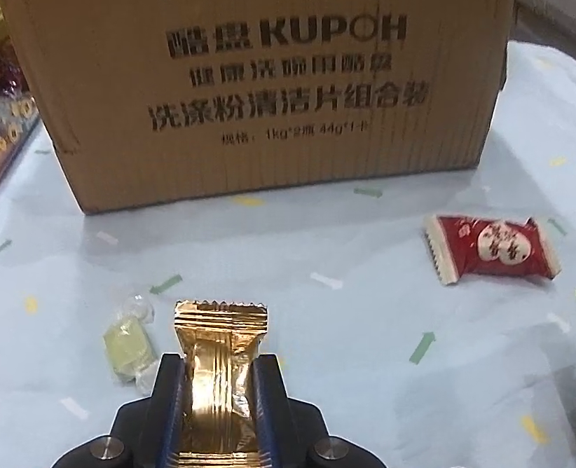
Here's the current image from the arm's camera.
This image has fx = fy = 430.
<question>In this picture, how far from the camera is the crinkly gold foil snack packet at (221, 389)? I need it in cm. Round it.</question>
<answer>The depth is 12 centimetres.</answer>
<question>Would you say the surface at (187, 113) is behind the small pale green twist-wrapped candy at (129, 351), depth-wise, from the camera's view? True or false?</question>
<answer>True.</answer>
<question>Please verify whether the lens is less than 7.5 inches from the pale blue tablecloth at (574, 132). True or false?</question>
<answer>False.</answer>
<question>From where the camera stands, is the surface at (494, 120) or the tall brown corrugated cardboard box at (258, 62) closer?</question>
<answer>Pretty sure it's the tall brown corrugated cardboard box at (258, 62).</answer>
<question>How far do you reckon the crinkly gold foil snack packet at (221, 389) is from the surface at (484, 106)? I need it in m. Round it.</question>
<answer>About 0.19 metres.</answer>
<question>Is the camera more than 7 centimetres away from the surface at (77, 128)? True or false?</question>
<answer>True.</answer>
